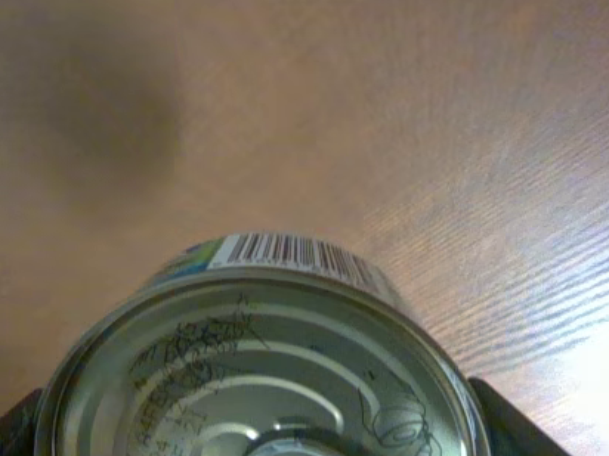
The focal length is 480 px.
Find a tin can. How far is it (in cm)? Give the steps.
Pixel: (257, 385)
Opposite edges: (61, 365), (454, 365)
Span in the image = 454 - 61 = 393 px
Real span ≈ 6.3 cm
Depth = focal length * real span / span in the image = 480 * 6.3 / 393 = 7.7 cm
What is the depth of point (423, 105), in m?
0.20
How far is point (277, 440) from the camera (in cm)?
7.9
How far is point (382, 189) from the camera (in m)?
0.21
